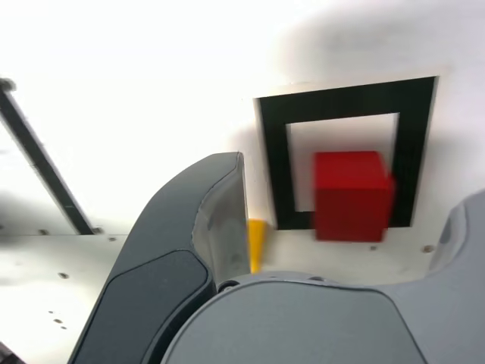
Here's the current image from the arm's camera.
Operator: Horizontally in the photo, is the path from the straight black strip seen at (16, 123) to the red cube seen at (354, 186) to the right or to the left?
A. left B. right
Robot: B
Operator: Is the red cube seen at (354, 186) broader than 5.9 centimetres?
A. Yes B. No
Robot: B
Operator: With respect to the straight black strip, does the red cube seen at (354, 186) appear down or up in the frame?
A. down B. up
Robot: A
